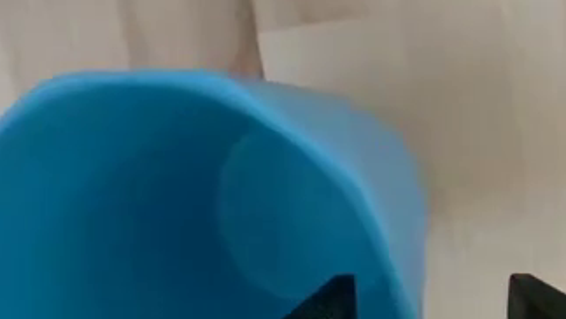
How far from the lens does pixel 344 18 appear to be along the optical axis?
176 mm

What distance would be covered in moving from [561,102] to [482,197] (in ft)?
0.122

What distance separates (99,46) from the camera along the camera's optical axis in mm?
207

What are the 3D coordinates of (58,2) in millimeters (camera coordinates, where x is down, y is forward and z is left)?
(-52, 209, 73)

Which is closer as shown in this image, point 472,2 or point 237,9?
point 472,2

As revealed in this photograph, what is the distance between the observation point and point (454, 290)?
0.585 feet

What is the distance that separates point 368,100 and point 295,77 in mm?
25

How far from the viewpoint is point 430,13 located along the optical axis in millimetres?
167

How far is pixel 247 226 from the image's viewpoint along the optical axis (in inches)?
7.43

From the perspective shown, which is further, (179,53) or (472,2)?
(179,53)

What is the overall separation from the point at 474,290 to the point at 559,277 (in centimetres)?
2.8

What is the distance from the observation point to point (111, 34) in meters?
0.205

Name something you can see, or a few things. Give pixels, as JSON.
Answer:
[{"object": "blue mug", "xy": [144, 258]}]

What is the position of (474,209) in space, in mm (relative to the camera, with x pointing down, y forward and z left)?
(16, 172, -60)

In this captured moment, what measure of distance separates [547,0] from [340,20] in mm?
61

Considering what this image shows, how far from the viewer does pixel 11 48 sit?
21.9 centimetres

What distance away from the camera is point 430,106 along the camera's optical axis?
0.171 m
